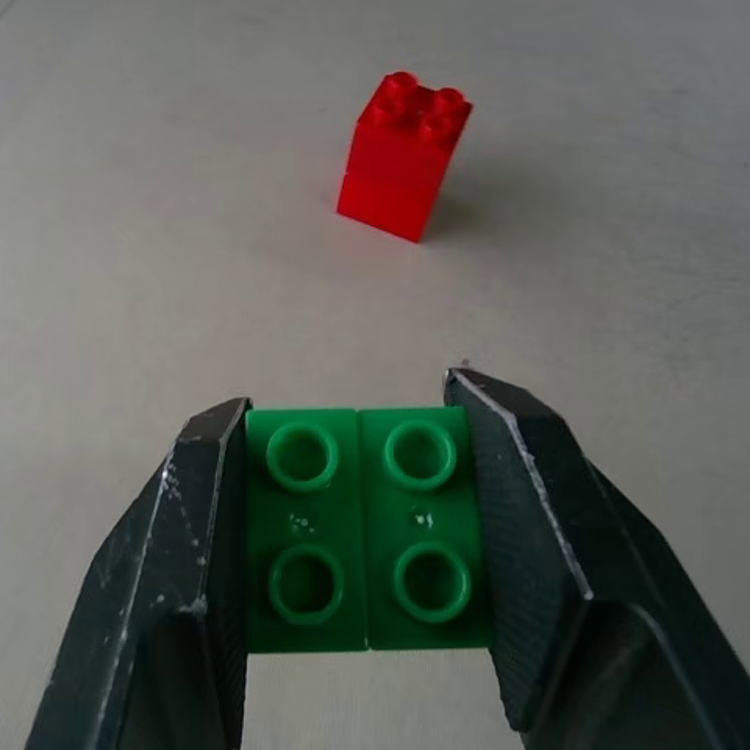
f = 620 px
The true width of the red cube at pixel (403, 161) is 3.1 centimeters.
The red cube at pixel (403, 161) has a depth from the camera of 19.0 centimeters.
